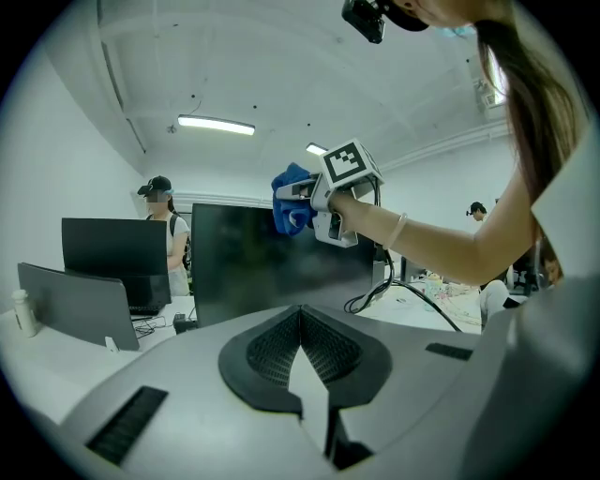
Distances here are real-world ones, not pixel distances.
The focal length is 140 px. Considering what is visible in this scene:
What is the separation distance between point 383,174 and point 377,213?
378.7 cm

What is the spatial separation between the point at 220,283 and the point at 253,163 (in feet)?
11.881

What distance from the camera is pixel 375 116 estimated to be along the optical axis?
198.2 cm

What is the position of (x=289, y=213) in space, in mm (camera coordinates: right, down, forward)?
(-18, -50, 286)

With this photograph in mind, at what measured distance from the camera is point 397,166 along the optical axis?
103.64 inches

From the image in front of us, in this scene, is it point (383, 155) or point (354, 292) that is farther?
point (383, 155)

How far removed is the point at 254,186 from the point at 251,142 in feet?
3.332

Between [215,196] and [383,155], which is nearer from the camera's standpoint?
[215,196]

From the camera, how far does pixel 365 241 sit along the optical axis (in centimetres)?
51.0

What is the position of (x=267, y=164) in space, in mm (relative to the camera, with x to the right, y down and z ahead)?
(-773, -1870, 3355)

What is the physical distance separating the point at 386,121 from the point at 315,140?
153.3 cm

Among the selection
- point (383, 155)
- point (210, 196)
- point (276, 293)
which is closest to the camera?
point (276, 293)

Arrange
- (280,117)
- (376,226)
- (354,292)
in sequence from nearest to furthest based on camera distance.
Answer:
(376,226)
(354,292)
(280,117)

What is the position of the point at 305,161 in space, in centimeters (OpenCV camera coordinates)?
(19.2, -201.7, 350.2)

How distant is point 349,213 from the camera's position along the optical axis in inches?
8.89

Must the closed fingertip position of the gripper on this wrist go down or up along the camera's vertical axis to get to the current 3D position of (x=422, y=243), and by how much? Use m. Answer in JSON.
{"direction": "up", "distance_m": 0.045}

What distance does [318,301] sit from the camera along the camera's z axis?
0.409 metres

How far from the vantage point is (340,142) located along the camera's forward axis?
2840 millimetres

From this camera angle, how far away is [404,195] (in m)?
2.653

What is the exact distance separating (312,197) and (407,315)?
768 mm

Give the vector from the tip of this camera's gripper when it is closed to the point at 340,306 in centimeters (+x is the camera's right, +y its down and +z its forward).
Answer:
(14.2, 18.7, 34.6)

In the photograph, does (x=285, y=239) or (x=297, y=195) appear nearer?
(x=297, y=195)

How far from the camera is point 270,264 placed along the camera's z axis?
0.340m

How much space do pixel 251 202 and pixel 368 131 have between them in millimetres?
2952

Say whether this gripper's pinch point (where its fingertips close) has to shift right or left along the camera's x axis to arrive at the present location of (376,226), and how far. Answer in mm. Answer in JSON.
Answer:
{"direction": "right", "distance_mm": 115}

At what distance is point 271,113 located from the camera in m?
2.058

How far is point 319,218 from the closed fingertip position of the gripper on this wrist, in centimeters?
16.2
